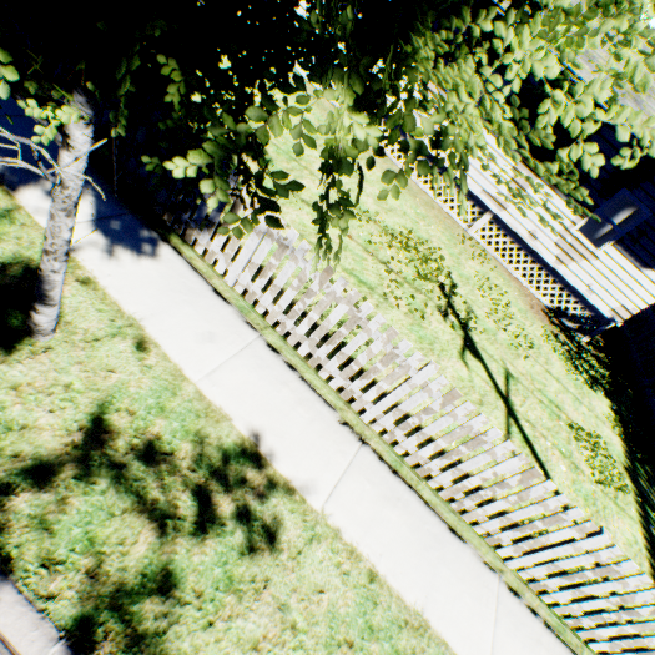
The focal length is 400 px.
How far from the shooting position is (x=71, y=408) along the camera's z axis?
10.3ft

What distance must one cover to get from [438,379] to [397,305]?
3.30 m

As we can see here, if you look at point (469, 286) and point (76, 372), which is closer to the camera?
point (76, 372)

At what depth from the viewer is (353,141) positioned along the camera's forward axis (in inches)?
65.5

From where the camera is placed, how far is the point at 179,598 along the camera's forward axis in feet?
9.14

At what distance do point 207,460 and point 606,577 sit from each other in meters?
6.39

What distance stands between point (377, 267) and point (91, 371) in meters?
5.82

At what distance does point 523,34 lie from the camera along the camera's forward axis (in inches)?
50.8

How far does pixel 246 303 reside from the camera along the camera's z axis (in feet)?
17.0

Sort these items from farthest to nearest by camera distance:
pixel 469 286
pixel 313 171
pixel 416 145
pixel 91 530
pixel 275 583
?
pixel 469 286 > pixel 313 171 > pixel 275 583 > pixel 91 530 > pixel 416 145

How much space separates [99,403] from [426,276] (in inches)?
292

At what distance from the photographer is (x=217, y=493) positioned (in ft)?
11.2

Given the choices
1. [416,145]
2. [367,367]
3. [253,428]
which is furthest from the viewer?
[367,367]

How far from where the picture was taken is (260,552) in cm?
331

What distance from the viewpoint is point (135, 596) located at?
2649 millimetres

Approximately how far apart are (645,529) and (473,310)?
531 centimetres

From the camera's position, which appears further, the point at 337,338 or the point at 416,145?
the point at 337,338

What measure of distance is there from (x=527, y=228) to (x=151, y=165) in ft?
42.6

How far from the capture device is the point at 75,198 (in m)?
2.52

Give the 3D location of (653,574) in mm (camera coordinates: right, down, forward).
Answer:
(5491, 4180, 6908)

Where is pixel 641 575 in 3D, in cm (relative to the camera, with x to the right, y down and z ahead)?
(326, 258, 424)

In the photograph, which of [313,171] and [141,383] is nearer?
[141,383]

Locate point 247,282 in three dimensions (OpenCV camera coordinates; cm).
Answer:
(-102, -57, 504)
